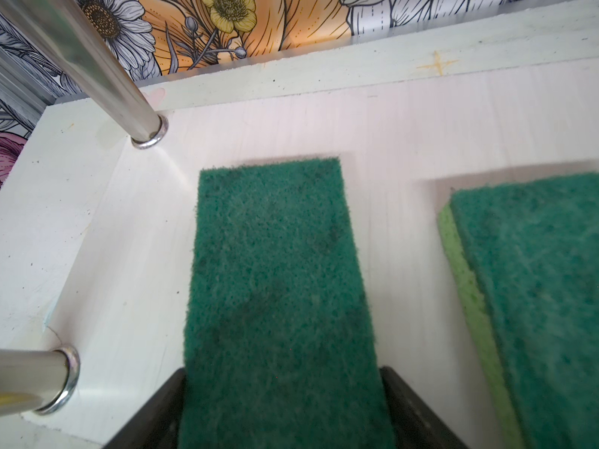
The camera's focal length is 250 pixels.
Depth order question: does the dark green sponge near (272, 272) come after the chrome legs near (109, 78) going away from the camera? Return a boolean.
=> false
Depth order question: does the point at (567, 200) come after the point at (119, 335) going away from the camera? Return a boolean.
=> false
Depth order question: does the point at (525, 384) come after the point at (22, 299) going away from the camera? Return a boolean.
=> false
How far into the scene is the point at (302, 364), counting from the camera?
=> around 0.081 metres
